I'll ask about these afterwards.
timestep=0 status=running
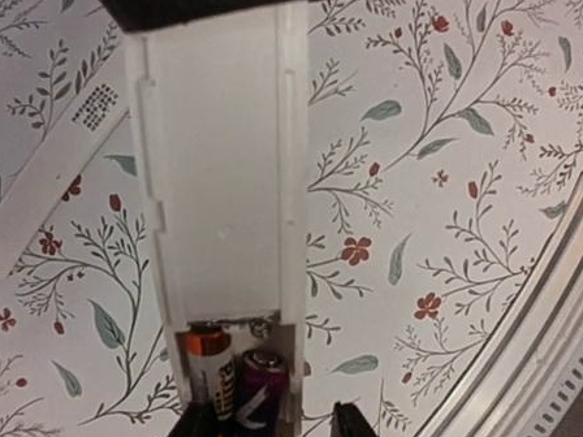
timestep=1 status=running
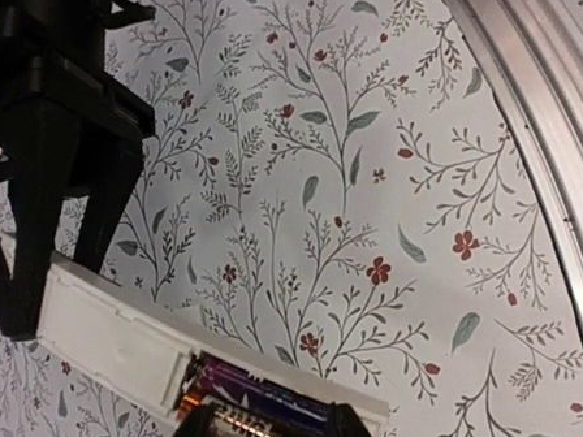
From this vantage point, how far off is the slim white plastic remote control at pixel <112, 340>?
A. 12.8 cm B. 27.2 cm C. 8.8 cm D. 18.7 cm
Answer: A
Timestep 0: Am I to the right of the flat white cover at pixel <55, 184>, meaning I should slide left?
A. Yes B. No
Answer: A
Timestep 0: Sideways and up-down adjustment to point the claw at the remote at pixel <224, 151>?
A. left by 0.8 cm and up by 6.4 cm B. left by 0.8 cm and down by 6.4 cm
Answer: A
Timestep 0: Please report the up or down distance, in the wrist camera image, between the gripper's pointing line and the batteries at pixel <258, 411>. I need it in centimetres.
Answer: up by 0.3 cm
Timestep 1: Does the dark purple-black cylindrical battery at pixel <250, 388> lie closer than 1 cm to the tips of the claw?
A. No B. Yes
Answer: A
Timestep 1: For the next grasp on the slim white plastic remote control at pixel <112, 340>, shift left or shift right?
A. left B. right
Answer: A
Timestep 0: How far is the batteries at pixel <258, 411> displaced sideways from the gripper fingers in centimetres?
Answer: left by 0.3 cm
